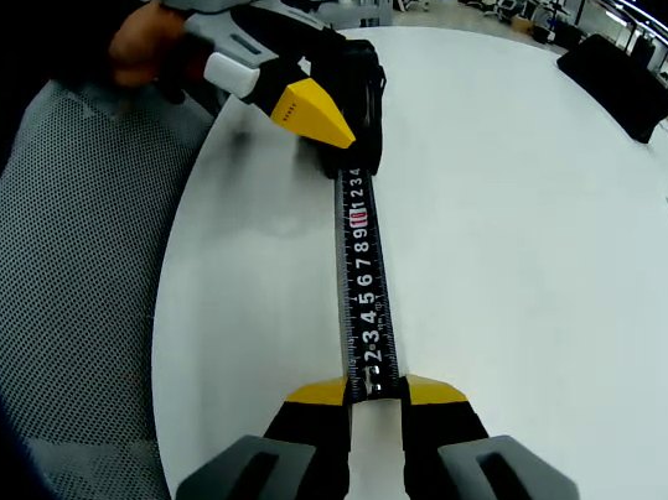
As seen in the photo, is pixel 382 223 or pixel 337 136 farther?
pixel 382 223

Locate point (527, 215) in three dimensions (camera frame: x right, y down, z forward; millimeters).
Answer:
(135, -25, 148)

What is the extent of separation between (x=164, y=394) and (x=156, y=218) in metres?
0.158

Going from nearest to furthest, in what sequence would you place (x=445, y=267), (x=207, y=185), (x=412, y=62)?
1. (x=445, y=267)
2. (x=207, y=185)
3. (x=412, y=62)

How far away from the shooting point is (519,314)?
121 mm

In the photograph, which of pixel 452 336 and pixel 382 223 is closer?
pixel 452 336

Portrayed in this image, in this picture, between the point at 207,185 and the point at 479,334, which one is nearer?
the point at 479,334

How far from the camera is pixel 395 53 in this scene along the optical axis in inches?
11.37

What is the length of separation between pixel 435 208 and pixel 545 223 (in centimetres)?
8.7

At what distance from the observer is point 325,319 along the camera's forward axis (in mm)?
142

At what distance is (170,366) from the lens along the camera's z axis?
142 mm

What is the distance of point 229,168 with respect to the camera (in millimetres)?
215

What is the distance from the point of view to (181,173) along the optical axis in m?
0.240

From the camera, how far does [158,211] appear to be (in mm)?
214

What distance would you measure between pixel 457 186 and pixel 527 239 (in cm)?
6.2

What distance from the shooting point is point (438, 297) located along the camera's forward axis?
0.136m

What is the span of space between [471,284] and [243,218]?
0.523 ft

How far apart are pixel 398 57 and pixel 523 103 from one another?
0.176 meters

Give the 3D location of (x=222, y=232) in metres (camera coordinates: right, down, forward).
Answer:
(-0.083, -0.013, 0.183)

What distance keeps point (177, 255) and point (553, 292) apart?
0.268 metres

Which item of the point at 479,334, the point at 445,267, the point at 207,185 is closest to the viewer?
the point at 479,334

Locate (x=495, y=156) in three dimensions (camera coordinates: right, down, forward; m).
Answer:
(0.129, -0.079, 0.177)

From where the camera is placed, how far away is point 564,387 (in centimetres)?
9.3
